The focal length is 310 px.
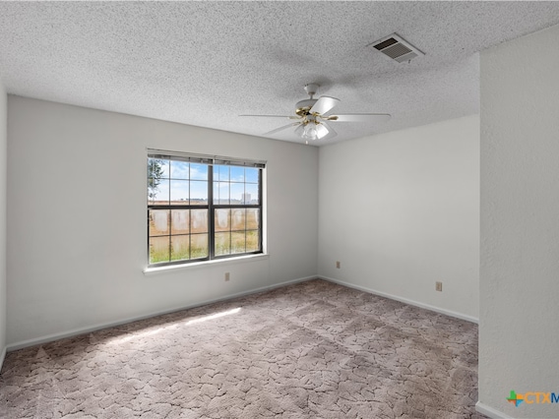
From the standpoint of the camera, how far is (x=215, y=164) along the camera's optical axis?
4.28 m

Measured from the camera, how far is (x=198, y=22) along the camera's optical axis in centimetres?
174

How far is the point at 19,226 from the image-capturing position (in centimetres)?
290

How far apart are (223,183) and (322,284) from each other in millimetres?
2312

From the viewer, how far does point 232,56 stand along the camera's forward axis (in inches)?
84.4

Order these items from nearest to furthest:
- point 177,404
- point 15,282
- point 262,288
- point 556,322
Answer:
1. point 556,322
2. point 177,404
3. point 15,282
4. point 262,288

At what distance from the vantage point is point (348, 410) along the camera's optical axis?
2.08 meters

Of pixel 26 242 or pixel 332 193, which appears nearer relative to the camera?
pixel 26 242

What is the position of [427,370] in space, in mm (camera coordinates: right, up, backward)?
(1224, -1330, -2569)

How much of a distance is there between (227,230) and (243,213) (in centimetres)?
36

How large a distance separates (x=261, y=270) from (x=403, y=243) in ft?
6.97

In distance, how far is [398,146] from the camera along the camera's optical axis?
4.36 meters

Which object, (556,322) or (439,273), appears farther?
(439,273)

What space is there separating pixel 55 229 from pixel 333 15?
10.4 ft

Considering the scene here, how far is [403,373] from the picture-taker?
253cm

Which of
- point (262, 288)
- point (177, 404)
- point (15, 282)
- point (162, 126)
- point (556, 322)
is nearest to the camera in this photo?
point (556, 322)

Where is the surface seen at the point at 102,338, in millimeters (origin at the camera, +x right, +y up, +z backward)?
(-1796, -1314, -3114)

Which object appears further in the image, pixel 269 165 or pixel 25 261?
pixel 269 165

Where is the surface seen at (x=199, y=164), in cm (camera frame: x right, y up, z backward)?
(-111, 62, -424)

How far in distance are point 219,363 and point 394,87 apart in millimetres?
2838

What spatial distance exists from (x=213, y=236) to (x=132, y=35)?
289 centimetres

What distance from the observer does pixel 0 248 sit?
2.57m

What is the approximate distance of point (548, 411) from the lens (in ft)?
5.93
